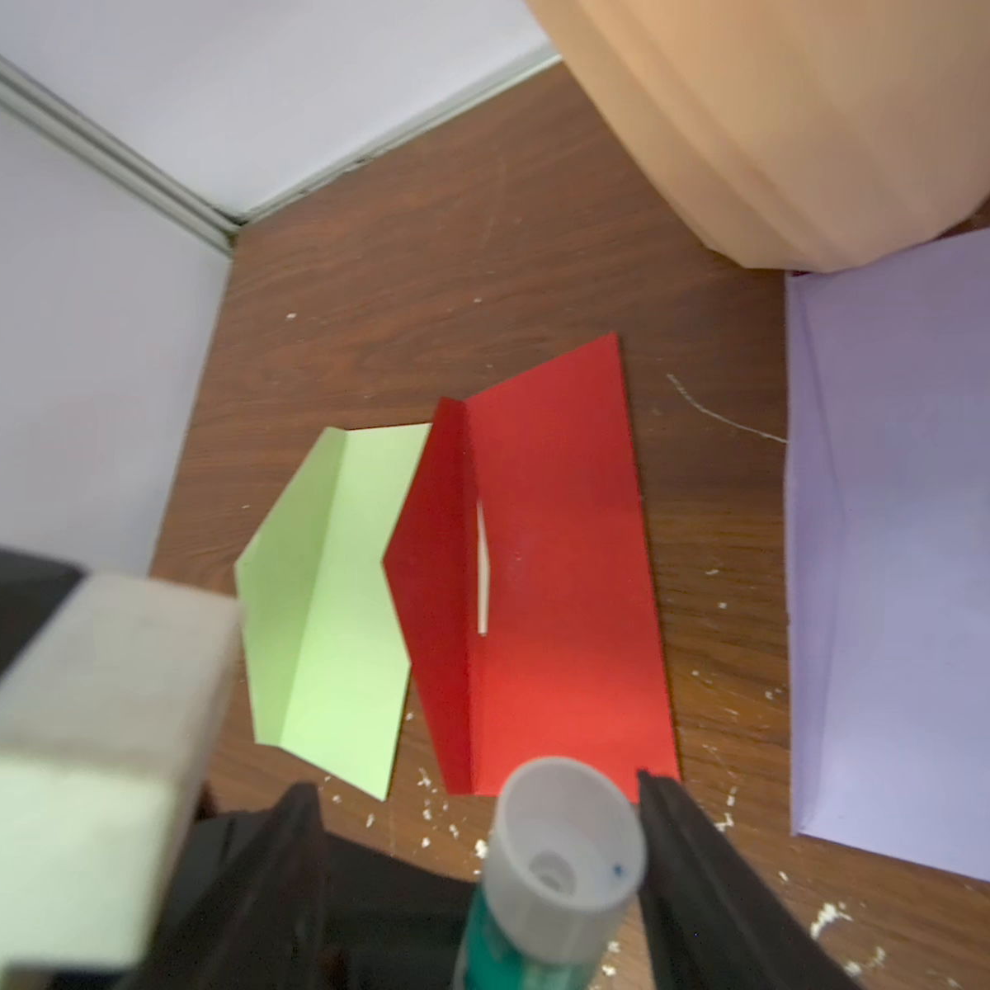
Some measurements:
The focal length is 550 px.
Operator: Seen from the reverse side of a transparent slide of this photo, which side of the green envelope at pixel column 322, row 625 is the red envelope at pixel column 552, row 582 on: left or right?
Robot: left
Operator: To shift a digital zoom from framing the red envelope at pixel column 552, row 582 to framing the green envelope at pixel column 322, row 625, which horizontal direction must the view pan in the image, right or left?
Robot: left
